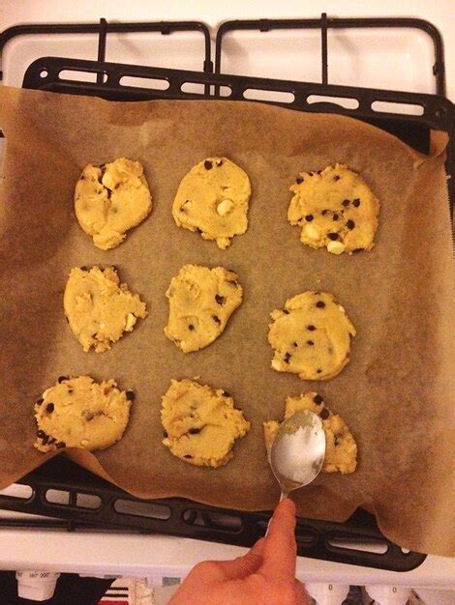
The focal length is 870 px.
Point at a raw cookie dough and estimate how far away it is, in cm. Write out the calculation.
Location: (81, 415)
Endpoints: (38, 424), (131, 402)
Size in pixels = √((131 − 38)² + (424 − 402)²) = 96 px
Physical size ≈ 8.1 cm
Distance = focal length × physical size ÷ size in pixels = 870 × 8.1 ÷ 96 = 73.4 cm
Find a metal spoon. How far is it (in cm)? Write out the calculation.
Location: (298, 451)
Endpoints: (280, 501), (309, 410)
Size in pixels = √((309 − 280)² + (501 − 410)²) = 96 px
Physical size ≈ 7.8 cm
Distance = focal length × physical size ÷ size in pixels = 870 × 7.8 ÷ 96 = 70.7 cm
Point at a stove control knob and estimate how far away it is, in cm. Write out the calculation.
Location: (327, 592)
Endpoints: (307, 591), (347, 594)
Size in pixels = √((347 − 307)² + (594 − 591)²) = 40 px
Physical size ≈ 3.3 cm
Distance = focal length × physical size ÷ size in pixels = 870 × 3.3 ÷ 40 = 71.8 cm
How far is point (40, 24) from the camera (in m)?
0.808
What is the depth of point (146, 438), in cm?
73.9
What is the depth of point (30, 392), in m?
0.748
